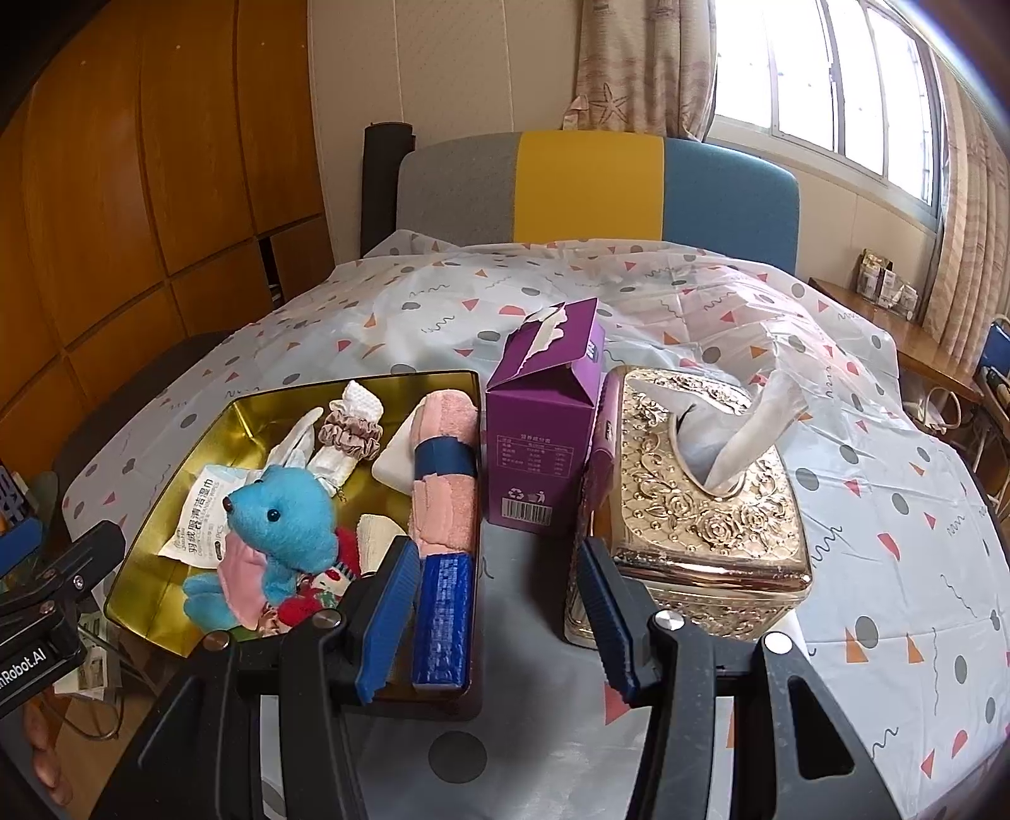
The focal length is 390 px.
At full length, the purple carton measures close to 15.7cm.
The range from the camera to the blue plush is 20.1cm.
From the image, the width of the purple carton is estimated at 6.1cm.
The distance of the pink towel roll at pixel (442, 467) from the gold tin at pixel (228, 446) is about 26.8cm.
